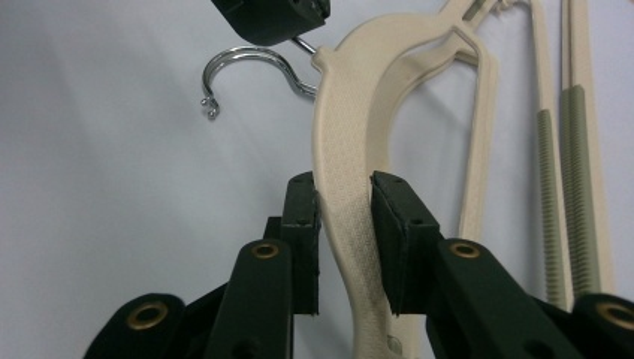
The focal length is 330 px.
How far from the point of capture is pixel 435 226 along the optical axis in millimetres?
69

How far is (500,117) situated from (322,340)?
6.14 inches

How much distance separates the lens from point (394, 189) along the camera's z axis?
0.279 feet

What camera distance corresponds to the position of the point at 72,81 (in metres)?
0.16

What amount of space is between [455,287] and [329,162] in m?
0.04

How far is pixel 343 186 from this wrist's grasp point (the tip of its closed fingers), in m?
0.03

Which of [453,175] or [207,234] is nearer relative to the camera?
[207,234]

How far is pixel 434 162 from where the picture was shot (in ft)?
0.54

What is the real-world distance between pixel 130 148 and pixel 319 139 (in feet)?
0.34

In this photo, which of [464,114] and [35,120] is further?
[464,114]

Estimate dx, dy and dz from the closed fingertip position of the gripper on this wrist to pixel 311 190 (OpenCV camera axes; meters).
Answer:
(-0.010, -0.004, -0.027)

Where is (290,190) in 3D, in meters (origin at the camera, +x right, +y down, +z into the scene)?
(-0.007, 0.003, 0.085)

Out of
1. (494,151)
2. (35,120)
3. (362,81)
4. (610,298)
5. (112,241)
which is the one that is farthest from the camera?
(494,151)

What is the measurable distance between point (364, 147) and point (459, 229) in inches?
3.27

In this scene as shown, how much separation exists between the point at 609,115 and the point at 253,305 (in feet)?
0.81

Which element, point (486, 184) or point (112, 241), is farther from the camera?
point (486, 184)

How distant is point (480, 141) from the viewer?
174 mm

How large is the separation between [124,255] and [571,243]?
19.4cm

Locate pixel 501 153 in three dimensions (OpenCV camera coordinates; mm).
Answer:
(99, -14, 173)

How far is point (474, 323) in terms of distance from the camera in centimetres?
5.0

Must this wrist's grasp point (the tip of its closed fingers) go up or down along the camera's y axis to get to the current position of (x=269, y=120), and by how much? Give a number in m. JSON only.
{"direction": "up", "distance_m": 0.036}

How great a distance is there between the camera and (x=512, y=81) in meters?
0.20

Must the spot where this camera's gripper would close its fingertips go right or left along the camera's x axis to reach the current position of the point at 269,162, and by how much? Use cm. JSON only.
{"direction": "left", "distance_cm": 3.1}

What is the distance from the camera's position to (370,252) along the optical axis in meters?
0.09

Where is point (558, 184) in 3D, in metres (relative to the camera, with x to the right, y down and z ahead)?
(0.125, 0.003, 0.166)

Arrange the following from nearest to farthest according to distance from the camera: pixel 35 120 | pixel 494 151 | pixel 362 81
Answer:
1. pixel 362 81
2. pixel 35 120
3. pixel 494 151

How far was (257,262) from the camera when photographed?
0.204 feet
